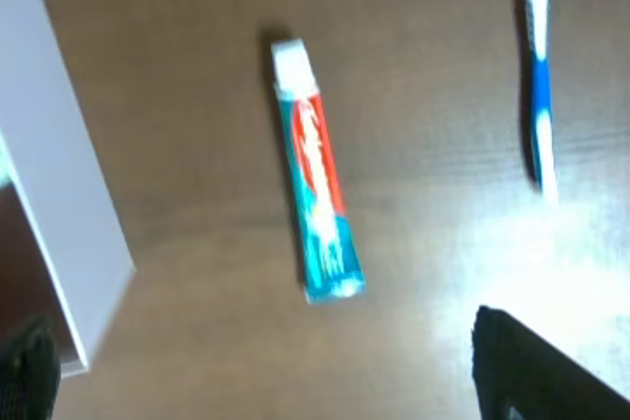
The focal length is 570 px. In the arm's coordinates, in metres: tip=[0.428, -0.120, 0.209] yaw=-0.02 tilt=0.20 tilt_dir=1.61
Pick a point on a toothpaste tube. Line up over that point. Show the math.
Toothpaste tube: at (334, 276)
Spot straight below the gripper: (257, 111)
Offset right in the picture ≈ 0.045 m
Offset up in the picture ≈ -0.092 m
Picture right, in the arm's axes = (cos(yaw), sin(yaw)) = (cos(-0.02), sin(-0.02)) = (1.000, -0.020)
Picture up, in the arm's axes = (-sin(yaw), cos(yaw)) = (0.020, 1.000)
Move = offset right * picture right + offset up * picture up = 0.045 * (1.000, -0.020) + (-0.092) * (0.020, 1.000) = (0.043, -0.093) m
Target = tip + move = (0.428, -0.120) + (0.043, -0.093) = (0.471, -0.213) m
Distance to move = sqrt(0.043^2 + (-0.093)^2) = 0.102 m
Already lined up (within 0.02 m)? 0.102 >= 0.02, so no
